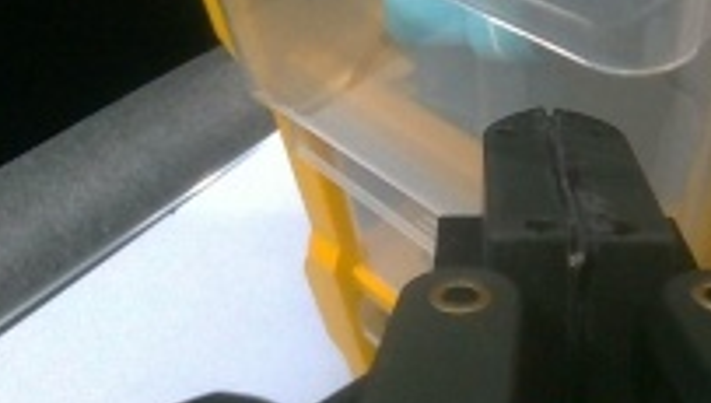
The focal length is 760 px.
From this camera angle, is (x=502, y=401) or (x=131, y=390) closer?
(x=502, y=401)

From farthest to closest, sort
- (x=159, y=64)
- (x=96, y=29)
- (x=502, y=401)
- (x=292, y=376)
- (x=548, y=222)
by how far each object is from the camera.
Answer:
(x=159, y=64) → (x=96, y=29) → (x=292, y=376) → (x=548, y=222) → (x=502, y=401)

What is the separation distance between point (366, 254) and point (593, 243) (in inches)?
6.91

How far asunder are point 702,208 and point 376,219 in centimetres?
14.0

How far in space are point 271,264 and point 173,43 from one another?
104.2 centimetres

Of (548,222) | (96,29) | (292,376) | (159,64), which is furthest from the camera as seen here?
(159,64)

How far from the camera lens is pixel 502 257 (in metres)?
0.082

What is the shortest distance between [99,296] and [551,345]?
38.9cm

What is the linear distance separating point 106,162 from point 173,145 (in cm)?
11.4

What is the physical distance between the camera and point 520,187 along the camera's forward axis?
0.302 feet

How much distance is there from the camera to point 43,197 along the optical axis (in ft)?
4.560

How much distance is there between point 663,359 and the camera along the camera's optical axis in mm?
70

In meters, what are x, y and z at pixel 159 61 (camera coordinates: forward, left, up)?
(1.392, 0.340, 0.250)

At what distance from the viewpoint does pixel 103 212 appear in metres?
1.395

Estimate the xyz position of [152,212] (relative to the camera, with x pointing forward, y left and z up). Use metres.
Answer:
(1.394, 0.346, -0.015)

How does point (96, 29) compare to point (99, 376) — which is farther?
point (96, 29)

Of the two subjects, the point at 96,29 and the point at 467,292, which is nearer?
the point at 467,292

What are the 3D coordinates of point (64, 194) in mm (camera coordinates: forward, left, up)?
(1394, 491, 16)

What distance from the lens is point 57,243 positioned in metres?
1.378

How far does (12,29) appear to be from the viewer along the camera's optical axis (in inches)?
47.07

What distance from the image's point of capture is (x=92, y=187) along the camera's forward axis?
1.402 meters

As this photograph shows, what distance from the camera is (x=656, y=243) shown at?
79 mm

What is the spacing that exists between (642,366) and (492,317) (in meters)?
0.021
